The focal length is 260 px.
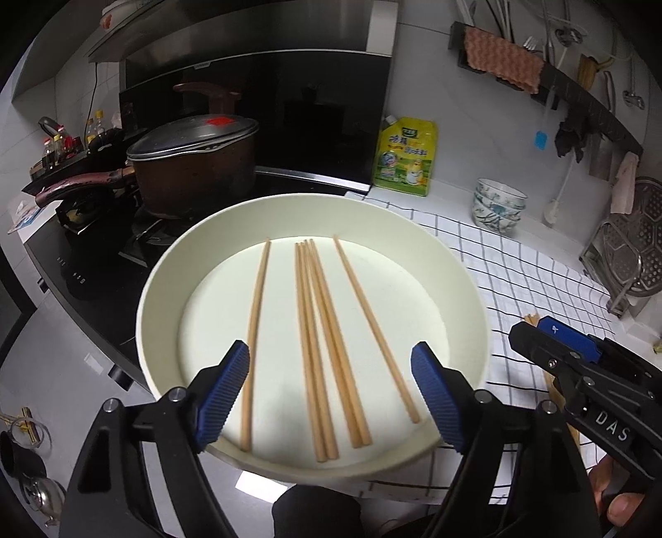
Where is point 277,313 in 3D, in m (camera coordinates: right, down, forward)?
(-0.050, 0.034, 0.232)

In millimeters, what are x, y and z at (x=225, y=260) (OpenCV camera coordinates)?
(-122, -20, 276)

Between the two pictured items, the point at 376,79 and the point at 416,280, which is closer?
the point at 416,280

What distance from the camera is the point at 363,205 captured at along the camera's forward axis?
0.962 feet

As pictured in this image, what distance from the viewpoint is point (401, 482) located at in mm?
143

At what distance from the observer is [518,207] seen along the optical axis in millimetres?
378

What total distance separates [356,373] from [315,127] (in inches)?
18.74

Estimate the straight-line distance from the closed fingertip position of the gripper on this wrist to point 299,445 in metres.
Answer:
0.087

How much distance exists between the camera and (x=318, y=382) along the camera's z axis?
184mm

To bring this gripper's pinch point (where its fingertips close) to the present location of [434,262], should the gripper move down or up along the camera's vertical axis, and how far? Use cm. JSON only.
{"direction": "up", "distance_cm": 5.1}

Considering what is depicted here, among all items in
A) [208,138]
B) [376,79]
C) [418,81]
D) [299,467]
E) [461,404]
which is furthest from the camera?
[418,81]

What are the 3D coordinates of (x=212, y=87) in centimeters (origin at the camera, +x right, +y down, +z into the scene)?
(-16.6, -26.5, 25.0)

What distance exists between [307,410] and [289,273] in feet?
0.489

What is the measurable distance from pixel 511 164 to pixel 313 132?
0.459m

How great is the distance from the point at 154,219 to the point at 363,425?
33.9 cm

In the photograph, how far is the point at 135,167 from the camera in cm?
22.3

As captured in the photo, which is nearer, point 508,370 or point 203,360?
point 203,360

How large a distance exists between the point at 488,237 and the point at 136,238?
0.562m

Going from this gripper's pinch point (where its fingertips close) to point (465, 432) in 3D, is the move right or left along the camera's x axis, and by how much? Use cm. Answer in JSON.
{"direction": "right", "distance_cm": 4.3}

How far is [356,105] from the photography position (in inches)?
16.13

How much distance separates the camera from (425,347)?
10.5 cm

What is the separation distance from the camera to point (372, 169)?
49.2 centimetres

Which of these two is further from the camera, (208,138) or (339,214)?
(339,214)

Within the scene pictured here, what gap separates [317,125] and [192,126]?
0.298m

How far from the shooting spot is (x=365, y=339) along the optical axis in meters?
0.222

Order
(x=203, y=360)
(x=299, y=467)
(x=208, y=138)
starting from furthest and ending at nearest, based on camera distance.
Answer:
(x=208, y=138), (x=203, y=360), (x=299, y=467)

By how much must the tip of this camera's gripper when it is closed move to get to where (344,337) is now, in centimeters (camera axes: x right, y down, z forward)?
(1.2, 1.9, 9.1)
